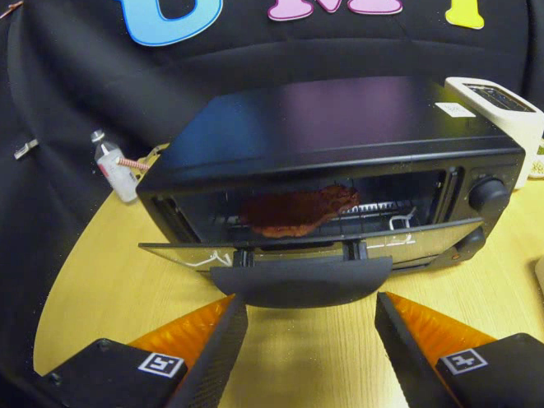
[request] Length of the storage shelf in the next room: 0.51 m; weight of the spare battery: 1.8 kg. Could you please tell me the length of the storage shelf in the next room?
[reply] The storage shelf in the next room is 0.51 m long.
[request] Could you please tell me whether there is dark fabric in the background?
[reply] Yes, there is.
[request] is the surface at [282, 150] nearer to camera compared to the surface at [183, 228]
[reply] yes
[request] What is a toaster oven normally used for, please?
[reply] It is normally used for toasting, baking or reheating food.
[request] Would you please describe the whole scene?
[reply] A black toaster oven sits on a light wooden table with its door partly open and a reddish-brown item inside. Dark fabric with colorful letters hangs behind it, and a clear bottle and a pale device are nearby. Two black and orange gripper fingers with square markers reach in from the bottom of the view.
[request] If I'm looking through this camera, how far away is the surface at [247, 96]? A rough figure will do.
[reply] 0.33 meters
